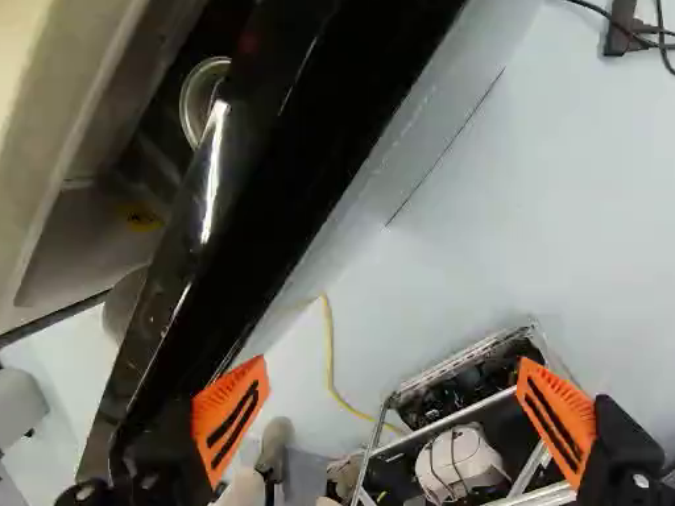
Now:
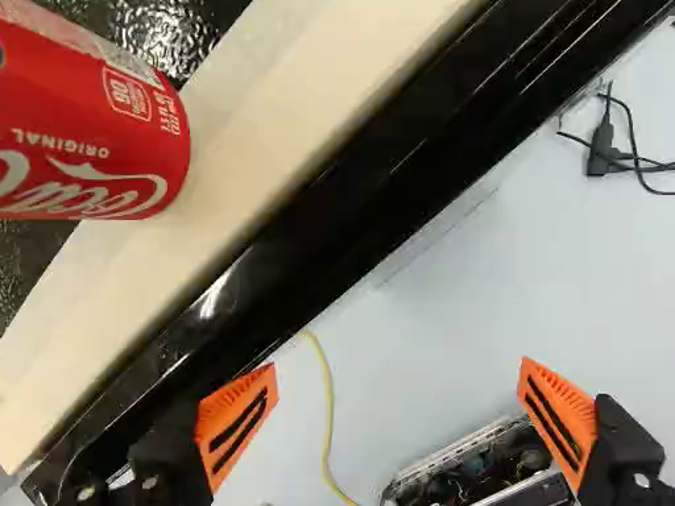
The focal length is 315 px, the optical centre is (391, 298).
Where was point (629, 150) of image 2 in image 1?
[654, 22]
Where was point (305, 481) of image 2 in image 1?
[313, 396]
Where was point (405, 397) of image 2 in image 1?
[402, 316]
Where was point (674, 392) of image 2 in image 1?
[673, 300]
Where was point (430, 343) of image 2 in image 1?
[425, 261]
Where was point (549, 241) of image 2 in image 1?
[555, 141]
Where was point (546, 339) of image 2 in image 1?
[546, 251]
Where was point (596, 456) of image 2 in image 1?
on the gripper
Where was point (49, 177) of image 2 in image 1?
out of view
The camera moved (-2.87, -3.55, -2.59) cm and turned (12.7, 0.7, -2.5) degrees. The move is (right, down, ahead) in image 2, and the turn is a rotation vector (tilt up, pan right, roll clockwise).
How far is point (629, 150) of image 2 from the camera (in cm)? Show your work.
In image 1: (654, 22)
Lens distortion: too large to triangulate
Depth by eye ≈ 77.7 cm
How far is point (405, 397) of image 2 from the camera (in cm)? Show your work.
In image 1: (402, 316)
Lens distortion: small
Corrected for the turn = (402, 316) rotated by (-12.7, -0.7, 2.5) degrees = (396, 389)
Parallax in x = 396 - 405 = -9 px, too small to triangulate
Depth by eye ≈ 98.3 cm
